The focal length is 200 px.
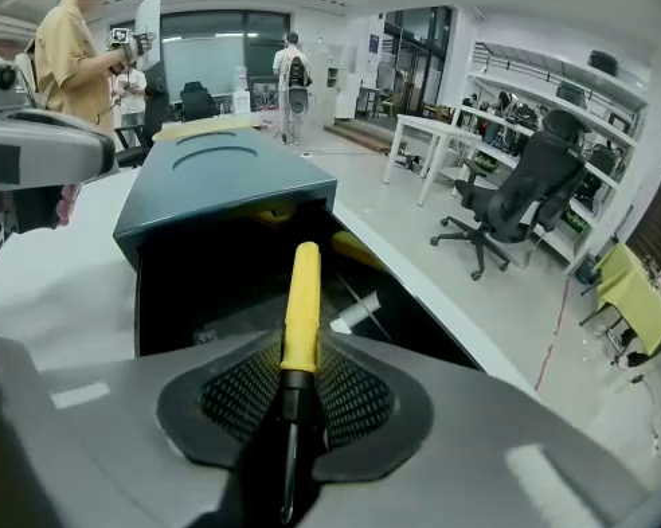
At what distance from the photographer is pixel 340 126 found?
12.201 feet

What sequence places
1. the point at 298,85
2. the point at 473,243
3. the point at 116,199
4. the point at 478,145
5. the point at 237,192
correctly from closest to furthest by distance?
the point at 237,192, the point at 116,199, the point at 473,243, the point at 478,145, the point at 298,85

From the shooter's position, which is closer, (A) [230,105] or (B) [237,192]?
(B) [237,192]

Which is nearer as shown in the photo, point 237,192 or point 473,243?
point 237,192

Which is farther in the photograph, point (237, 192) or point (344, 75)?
point (344, 75)

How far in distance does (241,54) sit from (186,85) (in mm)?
1456

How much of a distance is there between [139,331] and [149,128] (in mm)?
2380

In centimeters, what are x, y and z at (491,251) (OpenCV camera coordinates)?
(140.3, -6.5, 157.1)

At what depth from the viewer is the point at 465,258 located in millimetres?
1478

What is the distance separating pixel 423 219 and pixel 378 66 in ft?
15.46

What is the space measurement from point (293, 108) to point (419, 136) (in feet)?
6.94

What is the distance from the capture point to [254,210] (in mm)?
121

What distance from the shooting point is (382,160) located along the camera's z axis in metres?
2.77

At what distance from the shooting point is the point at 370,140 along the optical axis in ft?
10.43

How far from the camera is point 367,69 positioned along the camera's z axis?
3510 millimetres

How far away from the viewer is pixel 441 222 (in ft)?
5.76

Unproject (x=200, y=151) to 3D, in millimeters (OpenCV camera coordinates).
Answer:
(-139, -120, 170)

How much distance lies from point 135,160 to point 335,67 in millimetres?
4203

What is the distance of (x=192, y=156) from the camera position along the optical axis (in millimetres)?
161

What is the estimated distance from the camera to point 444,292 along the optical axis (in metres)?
1.23

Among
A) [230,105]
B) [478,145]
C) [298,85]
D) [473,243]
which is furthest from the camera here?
[230,105]

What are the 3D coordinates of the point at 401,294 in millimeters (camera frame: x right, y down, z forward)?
(39, 18, 113)

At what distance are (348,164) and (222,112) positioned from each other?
3.22m
